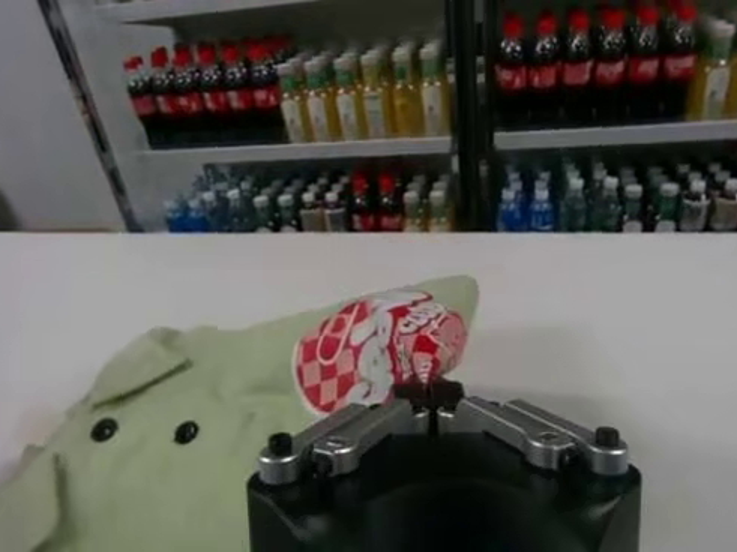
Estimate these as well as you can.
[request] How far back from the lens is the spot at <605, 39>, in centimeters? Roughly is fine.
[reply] 104
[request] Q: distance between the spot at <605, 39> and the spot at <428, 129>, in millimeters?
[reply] 435
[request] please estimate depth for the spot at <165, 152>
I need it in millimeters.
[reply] 1410
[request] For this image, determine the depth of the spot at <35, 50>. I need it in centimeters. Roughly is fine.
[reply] 212
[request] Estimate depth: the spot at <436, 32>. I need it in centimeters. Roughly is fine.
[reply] 136
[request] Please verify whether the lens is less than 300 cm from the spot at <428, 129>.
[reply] yes
